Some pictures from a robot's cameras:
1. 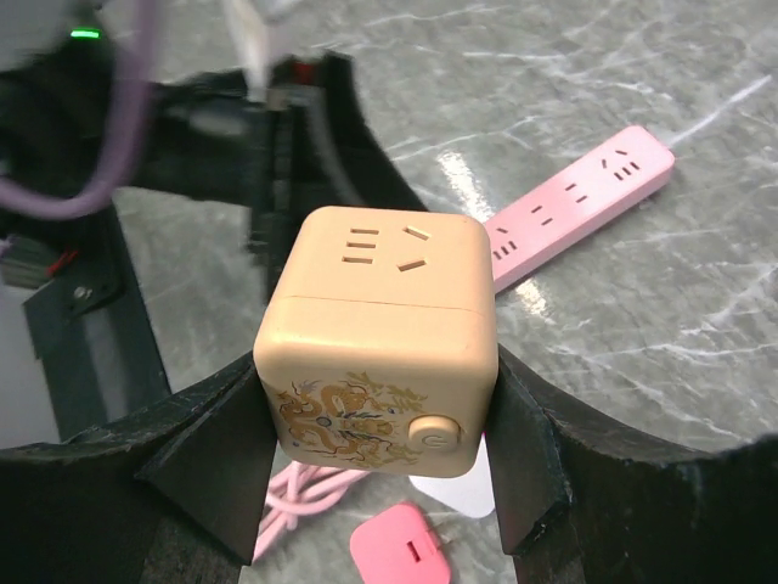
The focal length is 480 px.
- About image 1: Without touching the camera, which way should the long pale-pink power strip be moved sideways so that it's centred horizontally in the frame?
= left
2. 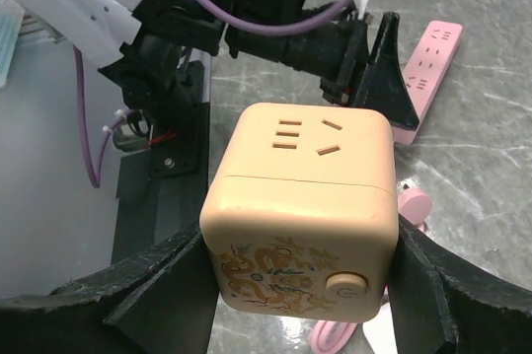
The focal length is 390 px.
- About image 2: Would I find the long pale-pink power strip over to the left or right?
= right
